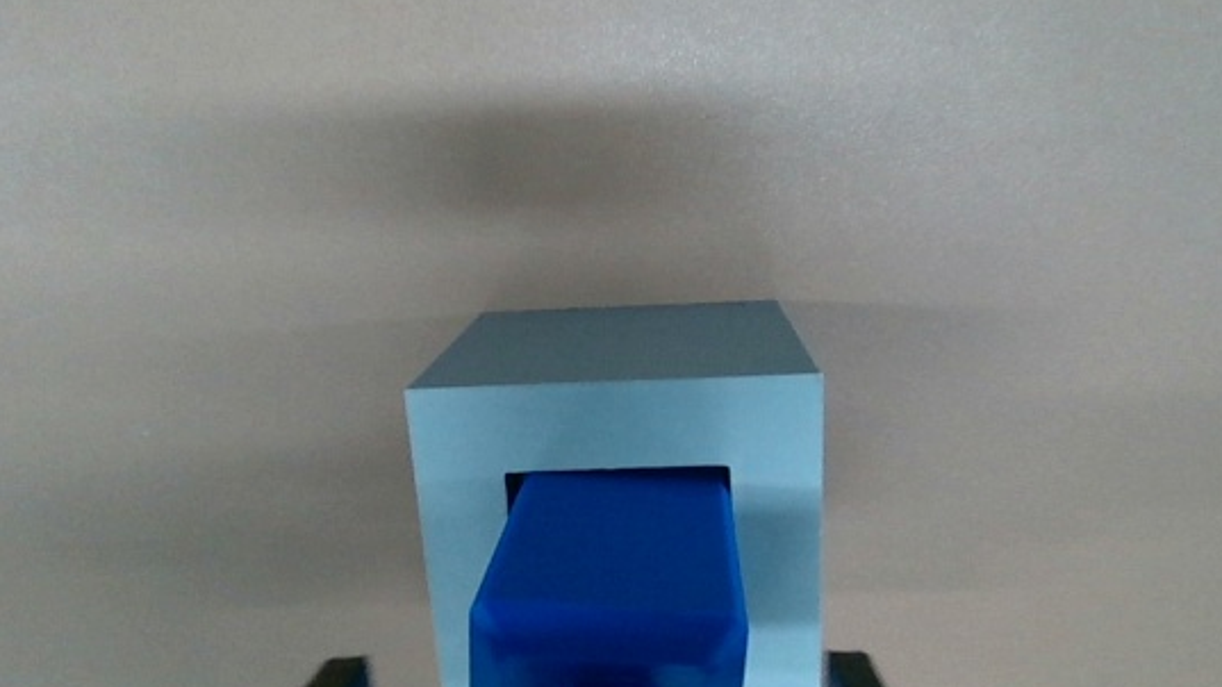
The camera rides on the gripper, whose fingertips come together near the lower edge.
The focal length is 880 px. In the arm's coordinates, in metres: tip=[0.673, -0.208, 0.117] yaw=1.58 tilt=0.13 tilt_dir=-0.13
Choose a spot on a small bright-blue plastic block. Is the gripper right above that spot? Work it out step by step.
Small bright-blue plastic block: pixel (608, 626)
Spot straight below the gripper: (605, 657)
Gap right in the image ≈ 0.001 m
Gap up in the image ≈ 0.011 m
Image right, in the arm's axes = (cos(yaw), sin(yaw)) = (cos(1.58), sin(1.58)) = (-0.009, 1.000)
Image up, in the arm's axes = (-sin(yaw), cos(yaw)) = (-1.000, -0.009)
Move = gap right × image right + gap up × image up = 0.001 × (-0.009, 1.000) + 0.011 × (-1.000, -0.009) = (-0.011, 0.001) m
Target = tip + move = (0.673, -0.208) + (-0.011, 0.001) = (0.662, -0.207) m
Length of the move = √((-0.011)² + 0.001²) = 0.011 m
Lined up (within 0.02 m)? 0.011 < 0.02, so yes
